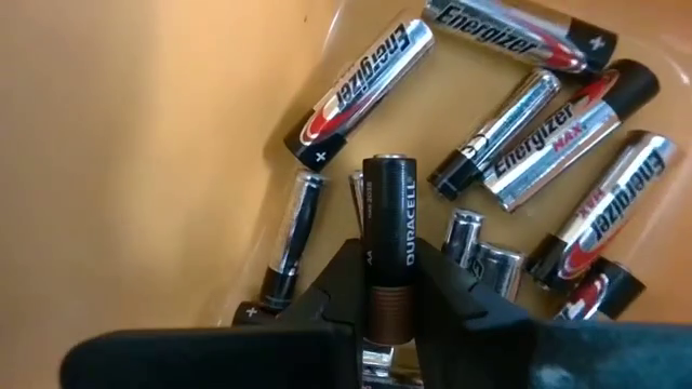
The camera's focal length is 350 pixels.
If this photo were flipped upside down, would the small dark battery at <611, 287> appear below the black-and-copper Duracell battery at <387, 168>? no
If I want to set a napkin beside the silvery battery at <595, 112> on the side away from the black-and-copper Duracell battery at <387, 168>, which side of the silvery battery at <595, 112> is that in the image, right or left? right
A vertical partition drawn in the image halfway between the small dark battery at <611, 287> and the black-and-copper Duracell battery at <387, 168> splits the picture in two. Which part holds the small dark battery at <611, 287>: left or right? right
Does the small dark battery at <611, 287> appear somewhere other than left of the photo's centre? yes
